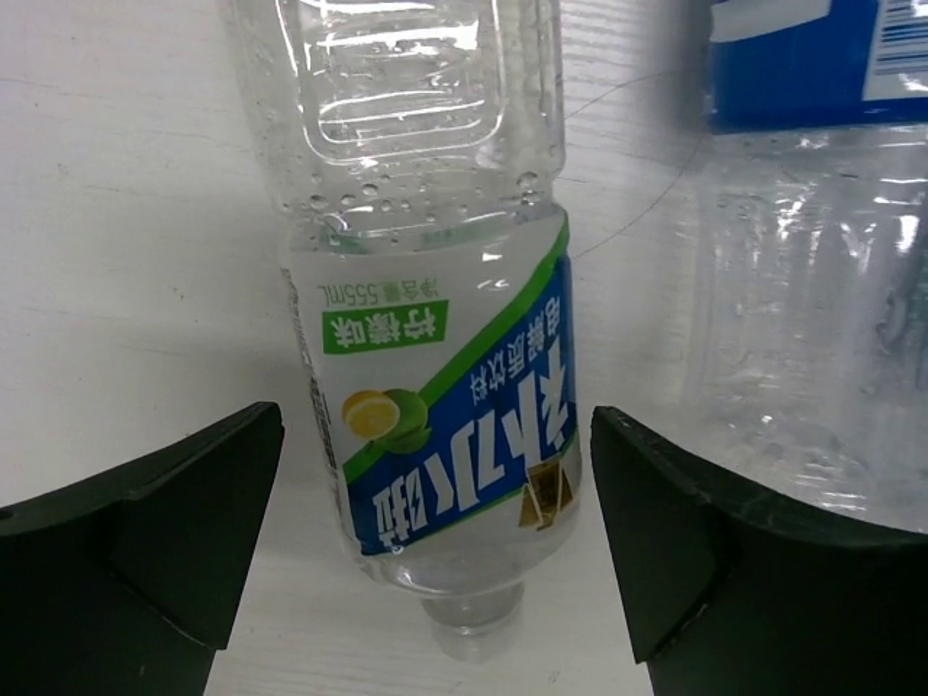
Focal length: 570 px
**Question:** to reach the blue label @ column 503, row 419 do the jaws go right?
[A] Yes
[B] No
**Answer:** A

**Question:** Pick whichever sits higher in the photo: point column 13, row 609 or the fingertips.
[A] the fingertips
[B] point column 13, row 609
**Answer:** A

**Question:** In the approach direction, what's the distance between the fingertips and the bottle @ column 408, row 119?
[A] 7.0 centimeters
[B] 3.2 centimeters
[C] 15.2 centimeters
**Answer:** A

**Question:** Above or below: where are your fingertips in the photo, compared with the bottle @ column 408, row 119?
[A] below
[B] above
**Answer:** A

